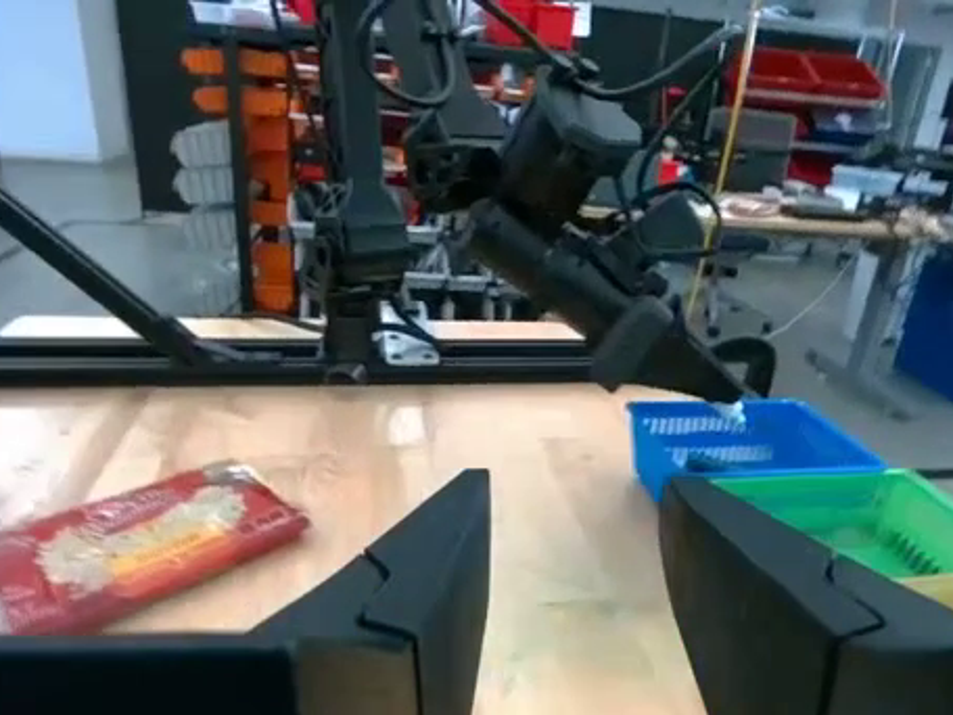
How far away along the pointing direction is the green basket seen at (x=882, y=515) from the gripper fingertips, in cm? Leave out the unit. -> 29.8
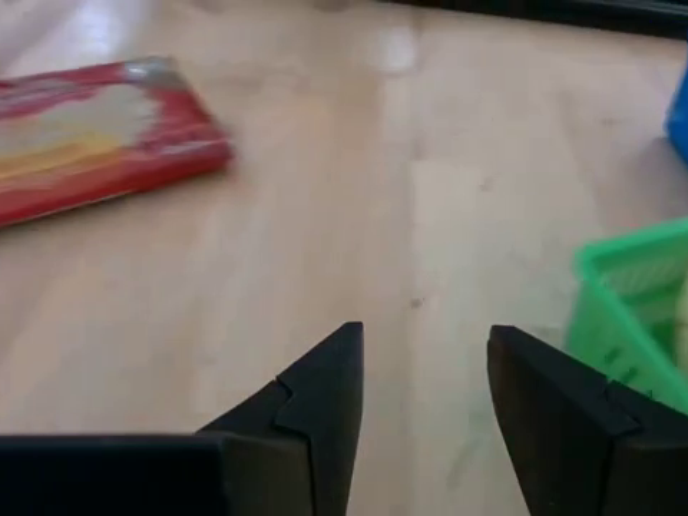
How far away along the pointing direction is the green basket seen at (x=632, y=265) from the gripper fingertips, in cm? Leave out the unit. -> 4.1
